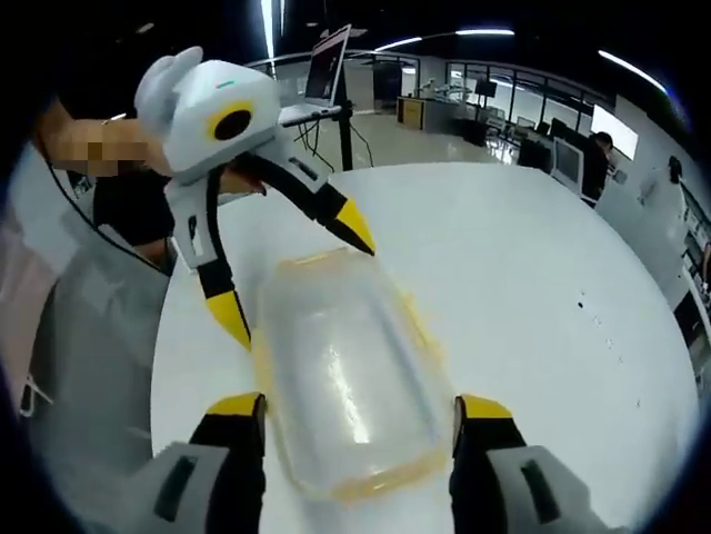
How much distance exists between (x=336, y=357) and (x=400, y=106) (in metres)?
5.108

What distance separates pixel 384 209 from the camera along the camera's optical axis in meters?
0.382

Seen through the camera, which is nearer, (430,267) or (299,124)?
(430,267)

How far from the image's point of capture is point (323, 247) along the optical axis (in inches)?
12.61

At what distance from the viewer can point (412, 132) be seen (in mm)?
3516

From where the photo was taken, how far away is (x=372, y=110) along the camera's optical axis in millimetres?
4518

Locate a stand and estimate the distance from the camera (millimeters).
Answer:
(346,136), 651 millimeters

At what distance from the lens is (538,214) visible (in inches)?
15.43

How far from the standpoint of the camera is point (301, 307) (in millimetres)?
232

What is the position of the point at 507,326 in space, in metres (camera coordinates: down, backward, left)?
(0.047, -0.223, -0.170)

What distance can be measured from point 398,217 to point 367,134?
12.753 feet

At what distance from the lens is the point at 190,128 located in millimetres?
75

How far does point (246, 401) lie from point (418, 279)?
9.13 inches

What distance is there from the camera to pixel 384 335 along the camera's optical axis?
20.3cm

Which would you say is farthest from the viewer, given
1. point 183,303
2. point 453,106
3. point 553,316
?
point 453,106

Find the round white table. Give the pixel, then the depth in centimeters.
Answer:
[533,289], 25.5 centimeters

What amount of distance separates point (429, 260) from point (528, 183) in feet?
1.817

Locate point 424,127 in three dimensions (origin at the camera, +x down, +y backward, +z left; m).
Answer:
(-2.886, -3.438, -1.236)

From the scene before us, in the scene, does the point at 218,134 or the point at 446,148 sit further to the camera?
the point at 446,148
